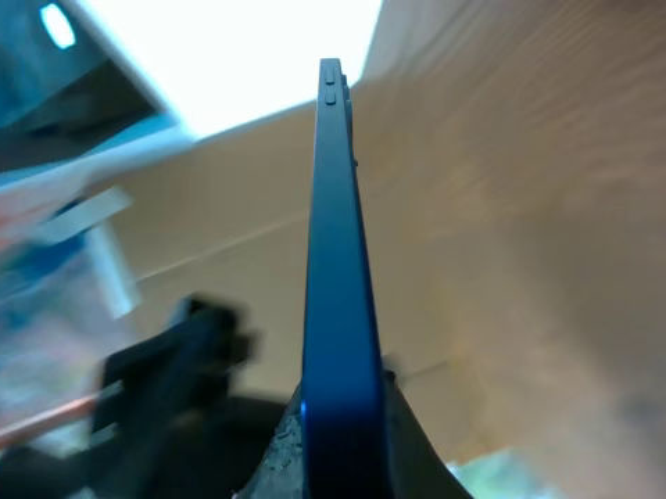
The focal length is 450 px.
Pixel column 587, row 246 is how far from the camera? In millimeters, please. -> 393
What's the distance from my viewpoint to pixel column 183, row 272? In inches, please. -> 35.4
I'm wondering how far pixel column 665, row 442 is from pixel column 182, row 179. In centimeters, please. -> 83.5
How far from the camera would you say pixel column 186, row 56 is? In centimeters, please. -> 65.5
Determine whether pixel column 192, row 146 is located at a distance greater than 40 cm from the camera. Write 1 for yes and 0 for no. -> 1
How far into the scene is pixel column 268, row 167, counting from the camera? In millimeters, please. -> 912
